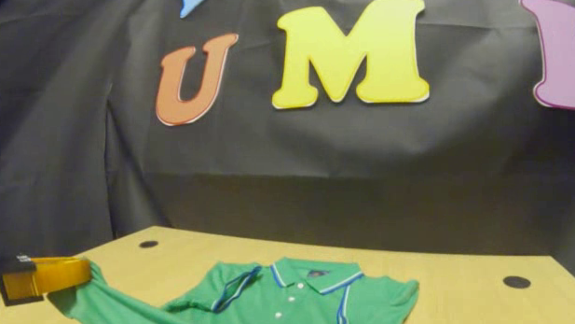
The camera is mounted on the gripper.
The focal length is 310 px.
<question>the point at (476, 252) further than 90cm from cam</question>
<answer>nope</answer>
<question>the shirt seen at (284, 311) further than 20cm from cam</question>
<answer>yep</answer>
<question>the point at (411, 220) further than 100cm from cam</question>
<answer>nope</answer>
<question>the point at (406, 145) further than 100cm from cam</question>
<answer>nope</answer>
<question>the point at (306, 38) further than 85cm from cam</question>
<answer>nope</answer>
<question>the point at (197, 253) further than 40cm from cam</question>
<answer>yep</answer>
